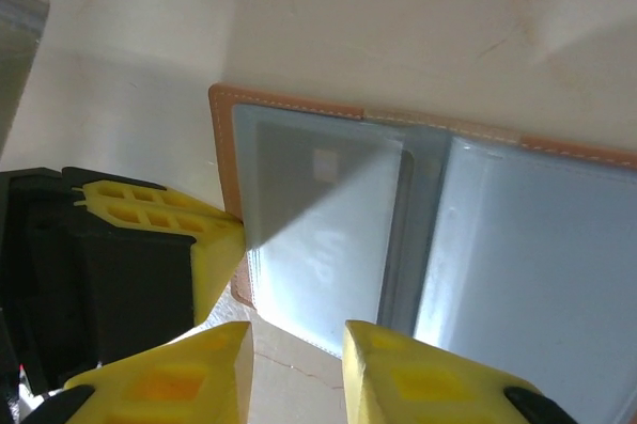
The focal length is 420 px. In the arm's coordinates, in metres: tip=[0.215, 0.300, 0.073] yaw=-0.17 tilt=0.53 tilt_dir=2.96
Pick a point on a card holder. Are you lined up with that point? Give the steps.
Card holder: at (434, 224)
Spot straight below the gripper: (378, 238)
Offset right in the picture ≈ 0.016 m
Offset up in the picture ≈ 0.009 m
Picture right, in the arm's axes = (cos(yaw), sin(yaw)) = (cos(-0.17), sin(-0.17)) = (0.986, -0.169)
Picture up, in the arm's axes = (-sin(yaw), cos(yaw)) = (0.169, 0.986)
Move = offset right · picture right + offset up · picture up = 0.016 · (0.986, -0.169) + 0.009 · (0.169, 0.986) = (0.017, 0.006) m
Goal = tip + move = (0.215, 0.300) + (0.017, 0.006) = (0.232, 0.306) m
Length of the move = √(0.017² + 0.006²) = 0.018 m
Lined up (within 0.02 m)? 0.018 < 0.02, so yes
